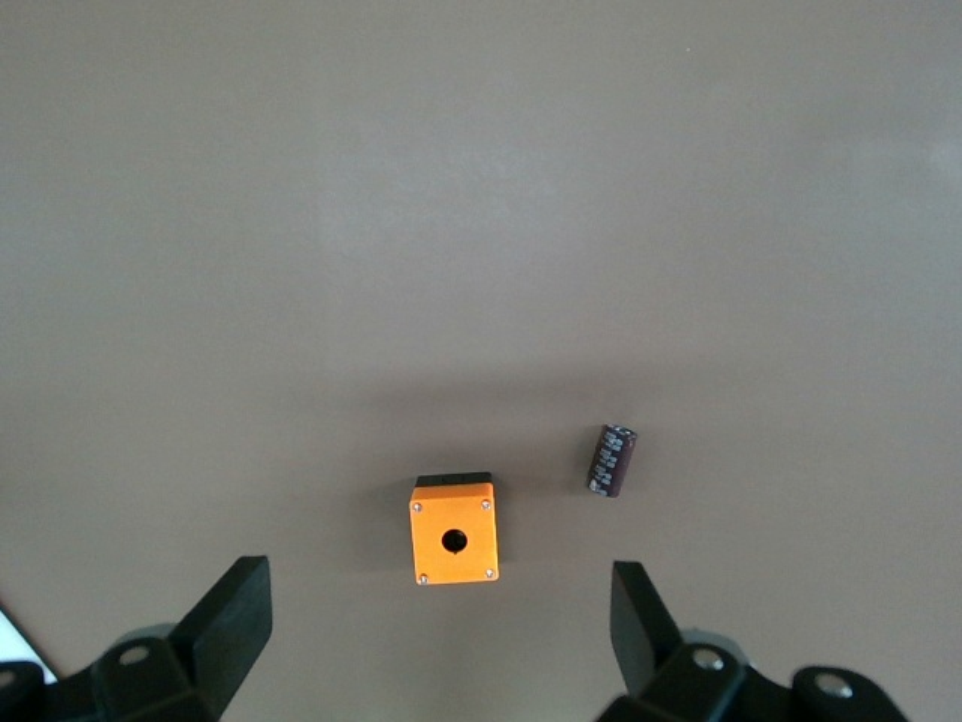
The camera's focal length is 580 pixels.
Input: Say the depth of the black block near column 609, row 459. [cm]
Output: Approx. 52.5 centimeters
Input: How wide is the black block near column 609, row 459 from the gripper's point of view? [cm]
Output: Approx. 3.2 centimeters
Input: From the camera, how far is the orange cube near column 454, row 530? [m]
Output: Approx. 0.503 meters
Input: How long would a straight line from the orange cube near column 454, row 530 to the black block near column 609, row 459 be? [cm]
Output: Approx. 15.2 centimeters
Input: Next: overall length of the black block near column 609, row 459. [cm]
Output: Approx. 6.6 centimeters
